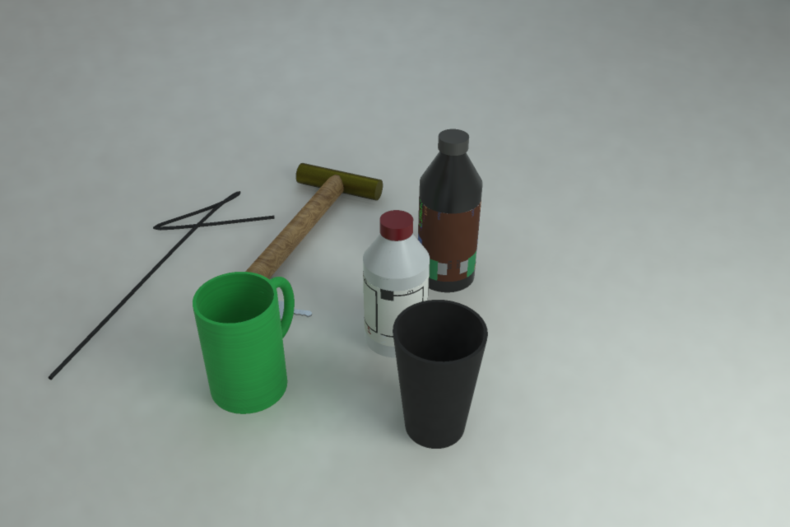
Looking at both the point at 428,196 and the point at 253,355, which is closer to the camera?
the point at 253,355

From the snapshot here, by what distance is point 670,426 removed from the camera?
26.53 inches

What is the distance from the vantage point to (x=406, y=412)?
2.110 ft

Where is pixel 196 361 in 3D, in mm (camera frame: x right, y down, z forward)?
(-191, 94, 734)

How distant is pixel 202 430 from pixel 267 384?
0.228 feet

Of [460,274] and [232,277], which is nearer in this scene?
[232,277]

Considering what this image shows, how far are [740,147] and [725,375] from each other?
1.554 feet

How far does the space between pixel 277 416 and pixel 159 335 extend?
16.8cm

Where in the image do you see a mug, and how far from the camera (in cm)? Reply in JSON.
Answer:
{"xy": [244, 346], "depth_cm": 63.3}

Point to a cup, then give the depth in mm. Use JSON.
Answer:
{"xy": [438, 383], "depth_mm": 591}

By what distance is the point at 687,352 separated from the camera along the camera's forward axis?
74.8cm

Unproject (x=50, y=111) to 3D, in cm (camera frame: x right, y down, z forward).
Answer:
(-52.0, -22.9, 115.0)

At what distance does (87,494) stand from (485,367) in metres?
0.364

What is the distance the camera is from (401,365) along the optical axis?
0.601 meters

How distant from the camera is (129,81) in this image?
1238 millimetres

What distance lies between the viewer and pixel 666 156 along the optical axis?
3.451 feet

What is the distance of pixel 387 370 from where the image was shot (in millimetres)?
726

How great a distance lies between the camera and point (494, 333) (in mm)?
767

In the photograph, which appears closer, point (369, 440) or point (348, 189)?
point (369, 440)
